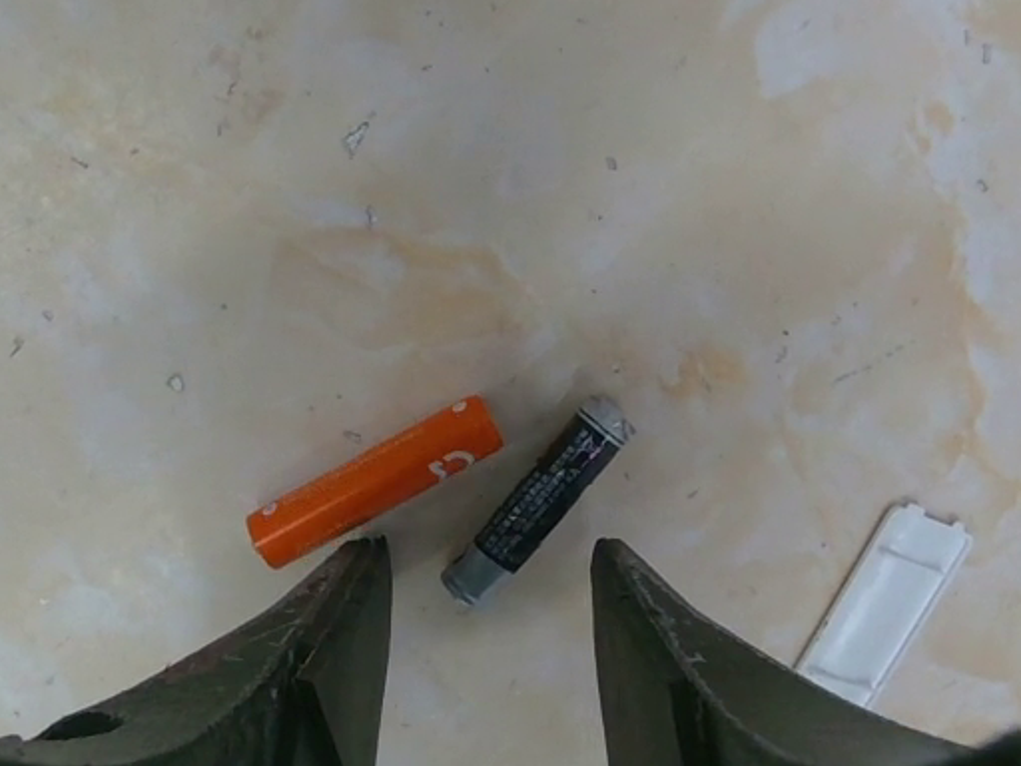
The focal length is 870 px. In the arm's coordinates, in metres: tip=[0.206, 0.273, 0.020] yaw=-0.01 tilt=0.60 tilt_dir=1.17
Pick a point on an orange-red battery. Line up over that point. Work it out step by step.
Orange-red battery: pixel (451, 439)
Where the gripper would land: (483, 555)
Offset right in the image ≈ -0.005 m
Offset up in the image ≈ 0.021 m
Image right, in the arm's axes = (cos(yaw), sin(yaw)) = (cos(-0.01), sin(-0.01)) = (1.000, -0.010)
Image up, in the arm's axes = (-sin(yaw), cos(yaw)) = (0.010, 1.000)
Move = offset right · image right + offset up · image up = -0.005 · (1.000, -0.010) + 0.021 · (0.010, 1.000) = (-0.005, 0.021) m
Target = tip + move = (0.206, 0.273) + (-0.005, 0.021) = (0.201, 0.294) m
Length of the move = √((-0.005)² + 0.021²) = 0.022 m
Lined up before the move (within 0.02 m)? 0.022 ≥ 0.02, so no
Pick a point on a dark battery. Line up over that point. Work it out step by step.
Dark battery: pixel (597, 431)
Where the gripper would land: (483, 555)
Offset right in the image ≈ 0.019 m
Offset up in the image ≈ 0.022 m
Image right, in the arm's axes = (cos(yaw), sin(yaw)) = (cos(-0.01), sin(-0.01)) = (1.000, -0.010)
Image up, in the arm's axes = (-sin(yaw), cos(yaw)) = (0.010, 1.000)
Move = offset right · image right + offset up · image up = 0.019 · (1.000, -0.010) + 0.022 · (0.010, 1.000) = (0.019, 0.022) m
Target = tip + move = (0.206, 0.273) + (0.019, 0.022) = (0.225, 0.295) m
Length of the move = √(0.019² + 0.022²) = 0.029 m
Lined up before the move (within 0.02 m)? 0.029 ≥ 0.02, so no
